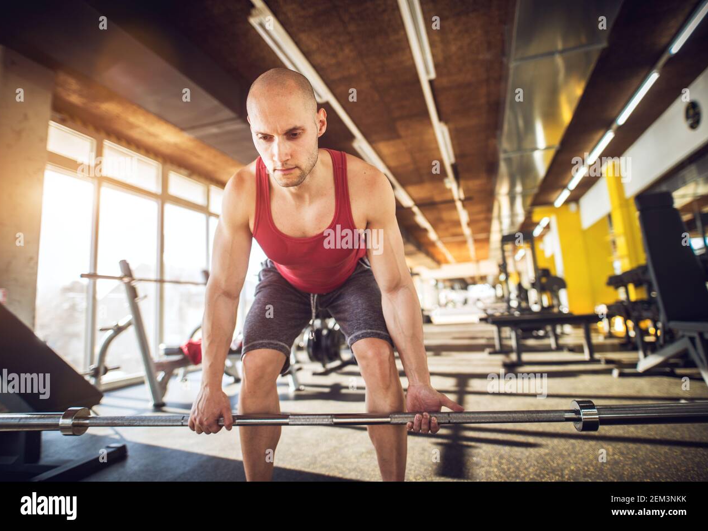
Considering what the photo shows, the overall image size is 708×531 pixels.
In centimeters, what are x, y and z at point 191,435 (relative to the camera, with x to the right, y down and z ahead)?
(-99, 104, 228)

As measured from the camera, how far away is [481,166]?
651 cm

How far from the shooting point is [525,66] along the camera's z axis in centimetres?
320

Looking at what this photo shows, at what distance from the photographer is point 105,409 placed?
3.13 meters

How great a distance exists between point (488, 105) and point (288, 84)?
4.24 meters

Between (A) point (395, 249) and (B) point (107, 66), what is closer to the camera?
(A) point (395, 249)

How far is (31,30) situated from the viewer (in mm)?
2437

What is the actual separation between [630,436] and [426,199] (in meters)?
6.69

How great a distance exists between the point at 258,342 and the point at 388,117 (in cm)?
407

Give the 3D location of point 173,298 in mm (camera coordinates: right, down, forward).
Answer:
(-2657, 485, 5515)

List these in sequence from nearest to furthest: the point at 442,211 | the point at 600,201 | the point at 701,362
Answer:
the point at 701,362 < the point at 600,201 < the point at 442,211

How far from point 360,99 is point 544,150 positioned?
2646mm

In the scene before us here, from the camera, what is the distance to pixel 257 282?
4.56ft

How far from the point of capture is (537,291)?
574 cm

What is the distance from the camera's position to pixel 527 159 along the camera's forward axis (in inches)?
209

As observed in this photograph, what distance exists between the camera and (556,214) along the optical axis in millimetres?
9336

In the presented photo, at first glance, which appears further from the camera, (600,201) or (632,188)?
(600,201)

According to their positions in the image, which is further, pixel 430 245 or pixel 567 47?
pixel 430 245

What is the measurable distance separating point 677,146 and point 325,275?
593 centimetres

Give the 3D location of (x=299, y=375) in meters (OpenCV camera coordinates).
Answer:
(-0.63, 1.27, 4.31)

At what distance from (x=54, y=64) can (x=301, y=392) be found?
3675 millimetres

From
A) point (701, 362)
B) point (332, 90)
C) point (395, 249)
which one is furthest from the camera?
point (332, 90)
